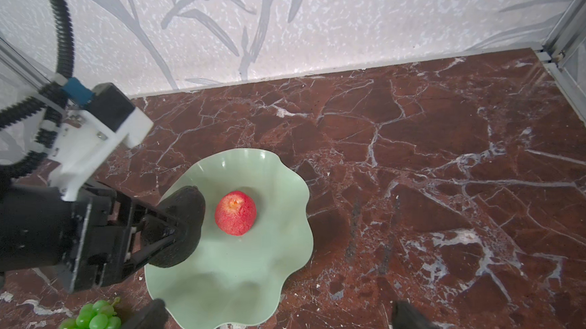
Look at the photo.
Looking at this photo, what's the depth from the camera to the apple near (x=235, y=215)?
~30.7 centimeters

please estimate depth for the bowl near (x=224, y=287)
~30.5 centimeters

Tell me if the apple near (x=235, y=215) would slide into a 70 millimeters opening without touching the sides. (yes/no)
yes

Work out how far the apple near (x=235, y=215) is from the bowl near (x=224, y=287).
~9.2 centimeters

